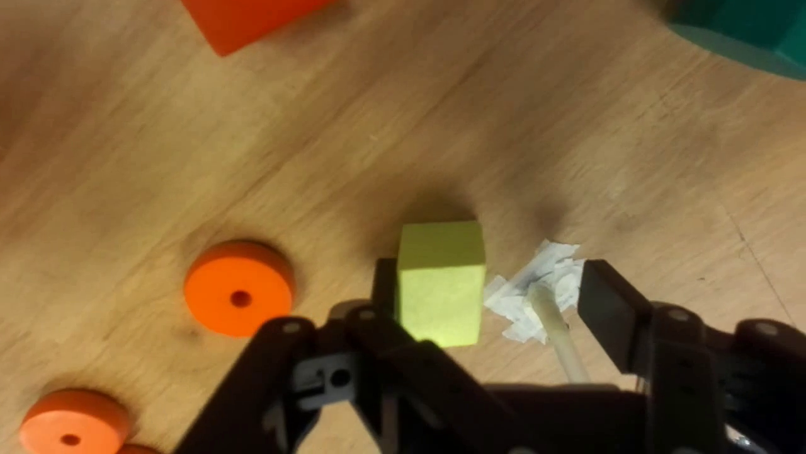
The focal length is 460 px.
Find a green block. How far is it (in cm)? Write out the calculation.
Location: (441, 256)
Edge pixels: (398, 282), (483, 285)
Span in the image = √((483 − 398)² + (285 − 282)²) = 85 px
Physical span ≈ 2.8 cm
Depth = focal length × physical span / span in the image = 460 × 2.8 / 85 = 15.2 cm
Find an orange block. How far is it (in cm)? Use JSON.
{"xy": [233, 21], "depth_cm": 10.1}
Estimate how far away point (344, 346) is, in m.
0.115
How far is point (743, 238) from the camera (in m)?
0.187
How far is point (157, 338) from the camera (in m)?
0.178
